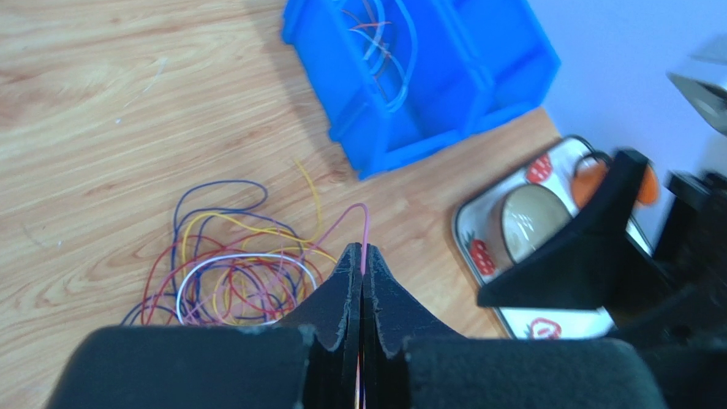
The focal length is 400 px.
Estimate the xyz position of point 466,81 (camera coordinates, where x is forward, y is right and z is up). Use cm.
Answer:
(45.5, 11.8, 14.1)

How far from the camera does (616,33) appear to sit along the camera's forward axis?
1.973 feet

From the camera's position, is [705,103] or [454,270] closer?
[705,103]

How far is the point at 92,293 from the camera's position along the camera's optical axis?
333mm

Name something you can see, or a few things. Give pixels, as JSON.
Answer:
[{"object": "pink strand", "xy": [365, 232]}, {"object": "cables", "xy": [234, 280]}]

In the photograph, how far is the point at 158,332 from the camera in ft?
0.11

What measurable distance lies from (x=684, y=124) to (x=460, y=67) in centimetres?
38.4

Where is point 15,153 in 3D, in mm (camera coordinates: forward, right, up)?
(338, -299, 44)

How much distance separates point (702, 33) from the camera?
52.4cm

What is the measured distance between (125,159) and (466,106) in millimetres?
366

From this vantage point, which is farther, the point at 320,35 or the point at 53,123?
the point at 320,35

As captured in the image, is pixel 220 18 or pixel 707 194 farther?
pixel 220 18

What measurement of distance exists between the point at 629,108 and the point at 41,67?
2.526 feet

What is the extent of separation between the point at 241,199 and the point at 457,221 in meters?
0.26

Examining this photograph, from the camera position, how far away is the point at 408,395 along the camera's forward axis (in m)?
0.03

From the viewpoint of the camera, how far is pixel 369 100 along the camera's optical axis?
1.250 ft

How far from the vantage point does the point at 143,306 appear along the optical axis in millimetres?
344

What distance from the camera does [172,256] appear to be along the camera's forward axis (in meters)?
0.37
